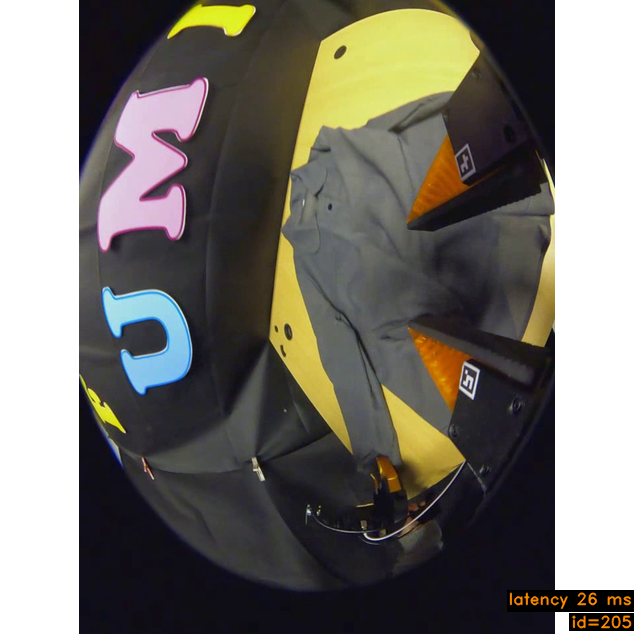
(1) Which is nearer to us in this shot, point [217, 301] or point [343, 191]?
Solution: point [343, 191]
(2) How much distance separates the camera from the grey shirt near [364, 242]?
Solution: 33.1 cm
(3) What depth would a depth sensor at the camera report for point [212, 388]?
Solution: 65.9 cm
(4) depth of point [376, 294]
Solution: 31.9 cm
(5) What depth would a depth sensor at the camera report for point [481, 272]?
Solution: 17.7 cm
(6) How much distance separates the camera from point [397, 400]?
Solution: 35.1 cm
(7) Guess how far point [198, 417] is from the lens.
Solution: 65.1 cm
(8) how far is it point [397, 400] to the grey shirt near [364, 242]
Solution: 29.8 cm
